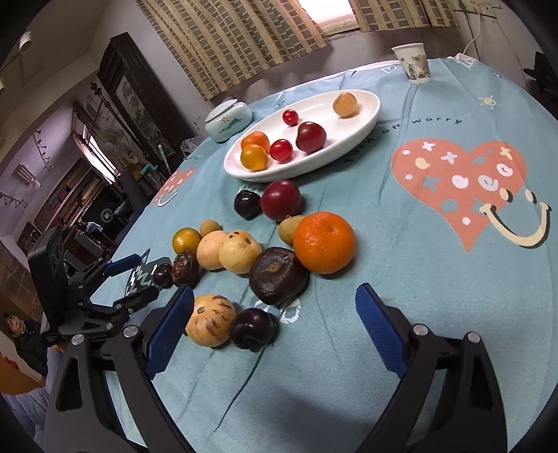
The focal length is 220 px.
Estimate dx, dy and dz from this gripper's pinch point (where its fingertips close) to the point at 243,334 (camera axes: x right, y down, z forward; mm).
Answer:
(-23, 35, 1)

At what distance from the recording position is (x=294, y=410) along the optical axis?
96 millimetres

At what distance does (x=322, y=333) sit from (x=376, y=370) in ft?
0.146

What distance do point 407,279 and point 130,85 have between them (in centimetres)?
194.8

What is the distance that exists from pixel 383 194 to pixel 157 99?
1.760m

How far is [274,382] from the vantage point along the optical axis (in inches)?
4.54

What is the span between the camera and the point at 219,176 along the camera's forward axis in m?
0.360

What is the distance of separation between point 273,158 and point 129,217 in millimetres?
3795

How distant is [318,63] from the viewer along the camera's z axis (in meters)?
0.856

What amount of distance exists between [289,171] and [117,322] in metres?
0.230

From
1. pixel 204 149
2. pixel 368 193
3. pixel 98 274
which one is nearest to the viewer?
pixel 368 193

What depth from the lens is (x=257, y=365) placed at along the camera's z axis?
0.129 m

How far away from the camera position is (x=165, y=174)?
178.9 centimetres

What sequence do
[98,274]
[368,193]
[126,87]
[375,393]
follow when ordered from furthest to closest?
[126,87] → [98,274] → [368,193] → [375,393]

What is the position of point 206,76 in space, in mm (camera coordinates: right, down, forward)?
(-453, -976, 1081)

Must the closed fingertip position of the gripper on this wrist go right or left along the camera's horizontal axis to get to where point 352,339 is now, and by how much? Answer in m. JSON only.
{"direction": "right", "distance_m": 0.046}

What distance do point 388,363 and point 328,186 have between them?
173 mm

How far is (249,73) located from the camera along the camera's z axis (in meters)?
1.001

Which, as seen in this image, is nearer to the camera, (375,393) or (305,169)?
(375,393)

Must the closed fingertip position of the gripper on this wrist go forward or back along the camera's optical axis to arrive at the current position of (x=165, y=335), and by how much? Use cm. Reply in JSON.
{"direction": "back", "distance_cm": 5.6}

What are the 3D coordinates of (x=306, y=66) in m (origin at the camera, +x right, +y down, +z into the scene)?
(0.160, -0.854, 0.889)

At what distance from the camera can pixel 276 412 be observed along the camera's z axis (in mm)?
99

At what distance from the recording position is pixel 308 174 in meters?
0.238

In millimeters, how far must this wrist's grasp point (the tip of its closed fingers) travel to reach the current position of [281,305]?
34

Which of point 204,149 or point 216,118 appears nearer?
point 216,118

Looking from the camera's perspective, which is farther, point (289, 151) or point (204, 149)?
point (204, 149)

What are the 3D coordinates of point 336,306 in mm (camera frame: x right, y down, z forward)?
(41, 53, 134)
